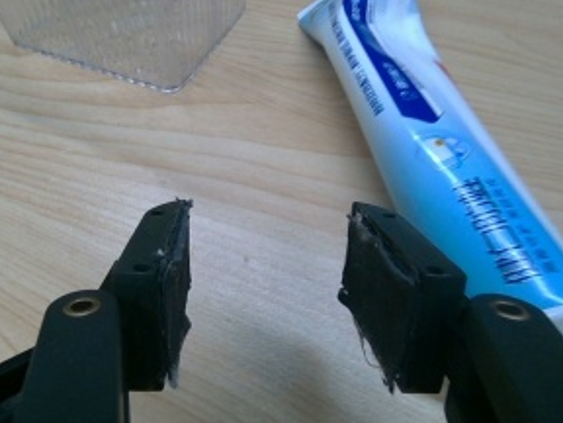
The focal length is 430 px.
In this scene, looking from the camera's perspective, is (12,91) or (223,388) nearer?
(223,388)

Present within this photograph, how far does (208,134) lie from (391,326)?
0.120 m

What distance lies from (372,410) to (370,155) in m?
0.095

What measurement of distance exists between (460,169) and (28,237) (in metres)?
0.145

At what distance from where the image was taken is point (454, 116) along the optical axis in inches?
5.67

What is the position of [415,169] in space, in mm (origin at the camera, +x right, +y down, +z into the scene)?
(40, -13, 133)

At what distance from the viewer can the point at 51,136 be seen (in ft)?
0.562

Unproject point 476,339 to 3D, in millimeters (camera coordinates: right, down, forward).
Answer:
(30, 20, 69)

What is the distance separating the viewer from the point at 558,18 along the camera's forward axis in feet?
0.774

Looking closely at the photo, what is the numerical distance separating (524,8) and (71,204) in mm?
247

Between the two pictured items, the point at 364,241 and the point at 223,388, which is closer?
the point at 364,241

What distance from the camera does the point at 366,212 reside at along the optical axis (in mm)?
98

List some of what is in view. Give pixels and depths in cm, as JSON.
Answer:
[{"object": "toothpaste tube", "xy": [446, 171], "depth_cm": 12.9}]

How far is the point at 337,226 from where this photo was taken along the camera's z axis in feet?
0.511

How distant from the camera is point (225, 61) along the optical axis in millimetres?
204

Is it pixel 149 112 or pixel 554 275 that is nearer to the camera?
pixel 554 275

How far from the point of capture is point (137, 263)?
7.4cm

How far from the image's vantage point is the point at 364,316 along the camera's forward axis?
9.4 cm
